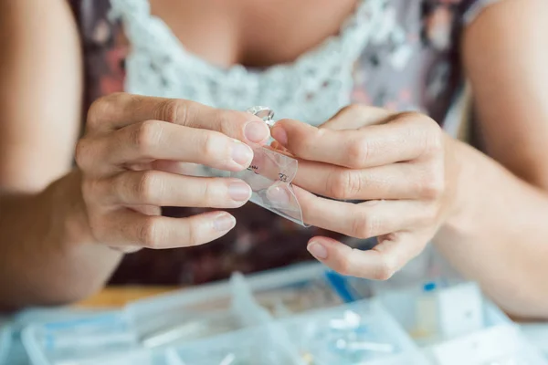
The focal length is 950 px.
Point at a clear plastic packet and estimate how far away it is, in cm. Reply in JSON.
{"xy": [272, 176], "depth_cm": 45.2}
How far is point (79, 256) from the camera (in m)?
0.537
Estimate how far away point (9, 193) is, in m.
0.589
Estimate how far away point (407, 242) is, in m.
0.478
